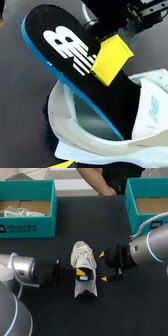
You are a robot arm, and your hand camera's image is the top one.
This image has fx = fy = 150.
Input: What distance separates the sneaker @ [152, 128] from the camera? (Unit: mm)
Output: 130 mm
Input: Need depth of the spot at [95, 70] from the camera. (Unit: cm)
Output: 12.1 cm
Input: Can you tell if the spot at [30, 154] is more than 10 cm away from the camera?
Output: Yes
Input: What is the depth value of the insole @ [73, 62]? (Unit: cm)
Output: 11.2 cm
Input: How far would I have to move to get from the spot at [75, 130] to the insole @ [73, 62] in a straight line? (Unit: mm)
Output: 62 mm
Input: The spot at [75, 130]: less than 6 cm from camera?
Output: No
